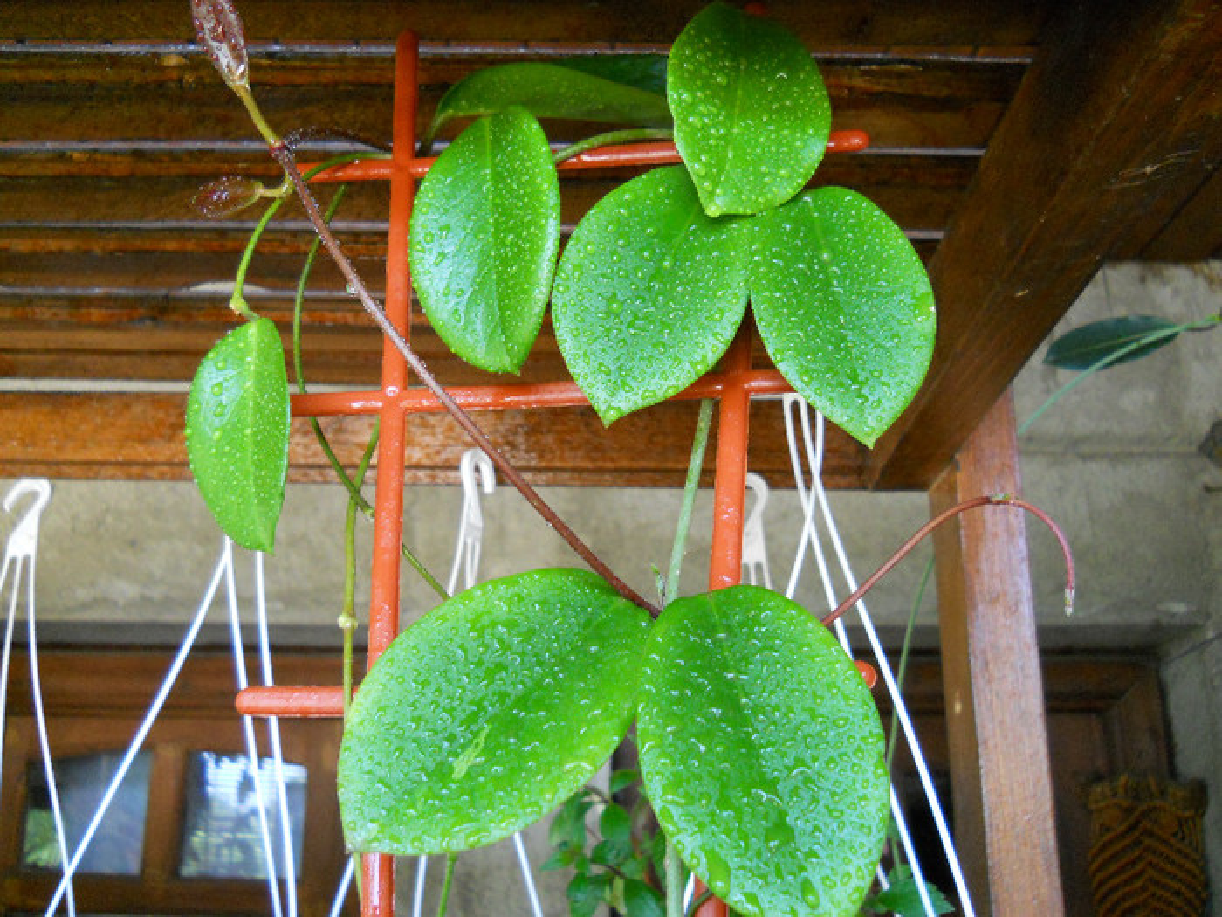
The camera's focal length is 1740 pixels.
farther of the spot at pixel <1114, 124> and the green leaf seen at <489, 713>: the spot at pixel <1114, 124>
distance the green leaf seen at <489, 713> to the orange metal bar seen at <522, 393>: 13 cm
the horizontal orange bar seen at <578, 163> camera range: 63 cm
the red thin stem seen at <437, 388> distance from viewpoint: 57 cm
